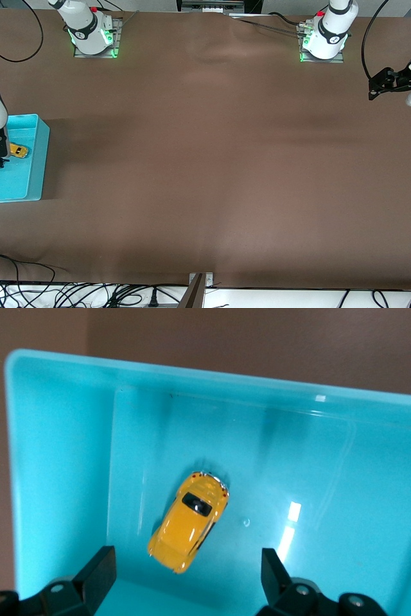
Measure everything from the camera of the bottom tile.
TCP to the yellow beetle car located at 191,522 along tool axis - 5.2 centimetres
